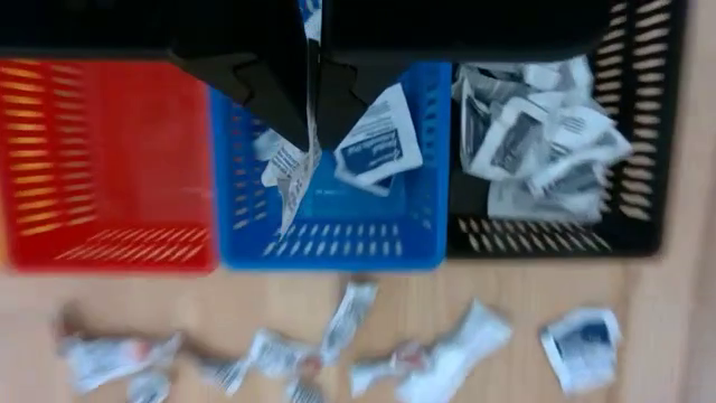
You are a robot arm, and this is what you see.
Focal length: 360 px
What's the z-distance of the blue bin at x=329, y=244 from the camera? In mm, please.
198 mm
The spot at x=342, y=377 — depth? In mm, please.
250 mm
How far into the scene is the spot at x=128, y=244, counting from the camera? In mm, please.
208 mm
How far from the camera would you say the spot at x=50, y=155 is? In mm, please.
206 mm
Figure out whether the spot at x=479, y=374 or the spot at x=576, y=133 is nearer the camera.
The spot at x=576, y=133
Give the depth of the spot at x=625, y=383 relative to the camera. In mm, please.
244 mm
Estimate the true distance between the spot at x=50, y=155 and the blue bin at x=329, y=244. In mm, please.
169 mm
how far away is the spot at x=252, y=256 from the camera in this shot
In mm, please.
185 mm
